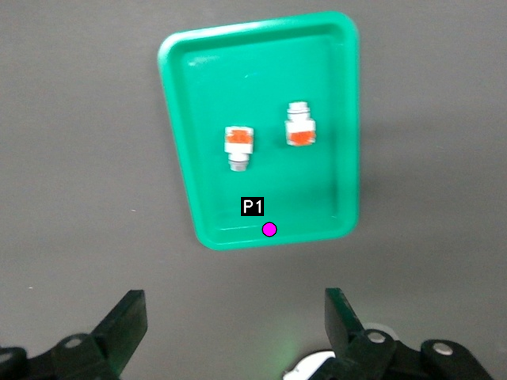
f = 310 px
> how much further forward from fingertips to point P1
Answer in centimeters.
35.5 cm
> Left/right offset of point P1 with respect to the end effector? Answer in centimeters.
right: 3.3 cm
